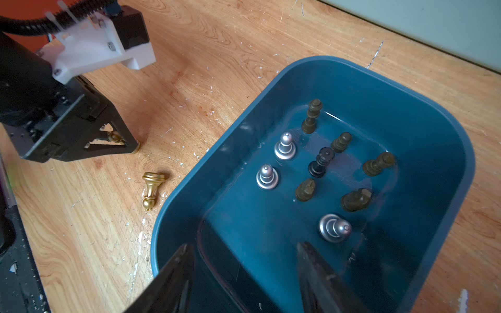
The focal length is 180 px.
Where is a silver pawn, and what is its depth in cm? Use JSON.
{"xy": [284, 147], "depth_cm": 20.3}
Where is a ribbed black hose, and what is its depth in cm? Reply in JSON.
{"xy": [40, 27], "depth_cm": 12.7}
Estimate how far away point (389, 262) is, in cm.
13.3
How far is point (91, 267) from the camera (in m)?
0.20
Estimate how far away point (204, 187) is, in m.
0.18
